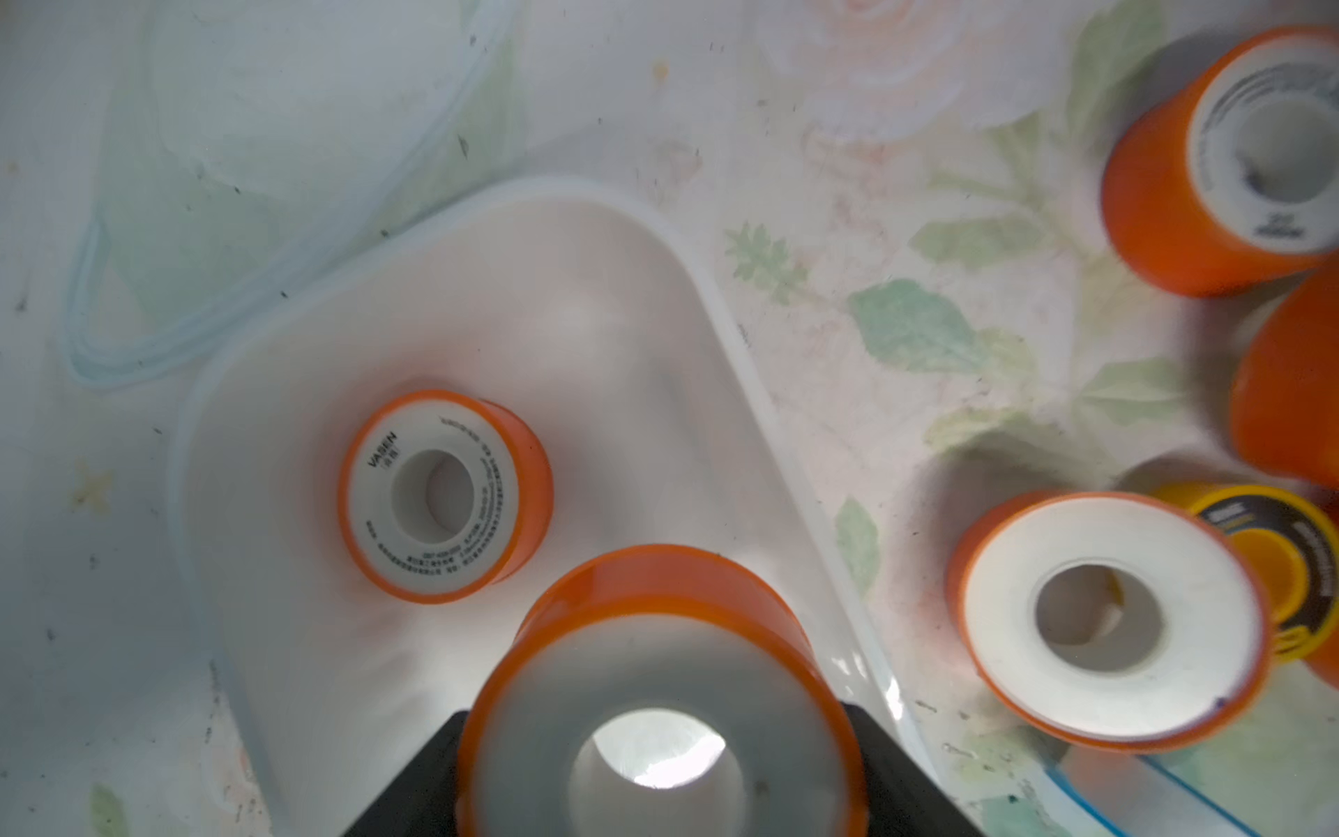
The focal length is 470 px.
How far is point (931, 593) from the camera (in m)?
0.173
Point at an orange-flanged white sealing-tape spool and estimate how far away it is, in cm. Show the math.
Pixel: (657, 629)
Opposite edges: (481, 691), (830, 691)
Size in the image = 830 − 481 = 349 px
Actual size ≈ 5.0 cm
Depth = focal length × actual size ÷ size in the image = 470 × 5.0 ÷ 349 = 6.7 cm
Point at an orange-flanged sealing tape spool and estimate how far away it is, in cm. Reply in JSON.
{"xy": [1137, 684], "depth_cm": 14.1}
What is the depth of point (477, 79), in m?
0.191
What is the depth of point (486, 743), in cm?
6.7
